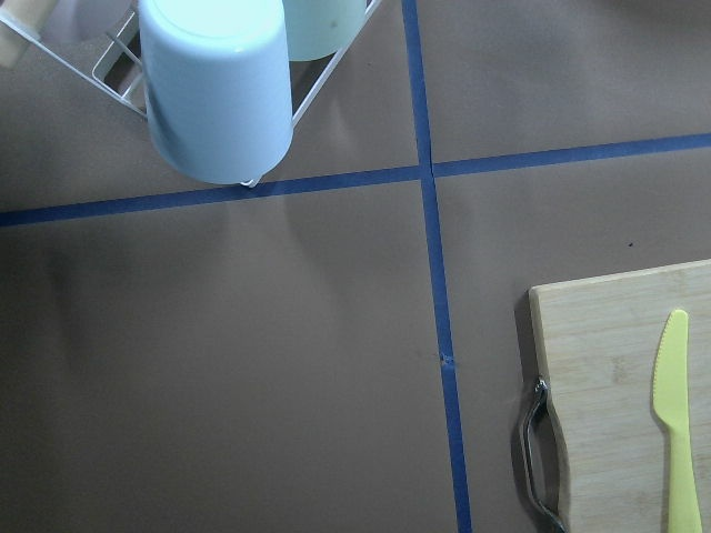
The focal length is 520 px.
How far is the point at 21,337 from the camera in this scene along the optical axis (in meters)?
0.350

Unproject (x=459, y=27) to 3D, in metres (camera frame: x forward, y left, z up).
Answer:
(0.352, -0.070, 0.165)

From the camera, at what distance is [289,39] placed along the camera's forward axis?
0.254 m

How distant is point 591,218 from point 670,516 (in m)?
0.205

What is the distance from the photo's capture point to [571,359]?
339mm

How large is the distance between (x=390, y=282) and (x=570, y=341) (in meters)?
0.124

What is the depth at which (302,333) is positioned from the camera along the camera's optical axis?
1.156 ft

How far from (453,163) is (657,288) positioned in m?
0.156

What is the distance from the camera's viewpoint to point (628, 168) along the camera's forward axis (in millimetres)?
353

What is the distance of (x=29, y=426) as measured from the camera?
350mm

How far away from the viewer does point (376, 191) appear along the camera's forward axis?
353 mm

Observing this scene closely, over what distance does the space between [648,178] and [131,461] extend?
0.402 metres

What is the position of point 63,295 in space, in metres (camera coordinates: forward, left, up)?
(0.350, 0.198, -0.018)

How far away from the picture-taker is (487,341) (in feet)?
1.160

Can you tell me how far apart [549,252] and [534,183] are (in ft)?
0.158

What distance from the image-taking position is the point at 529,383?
0.354 meters

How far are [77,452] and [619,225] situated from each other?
0.400 m

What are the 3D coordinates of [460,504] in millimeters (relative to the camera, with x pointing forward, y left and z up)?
(355, -72, -162)
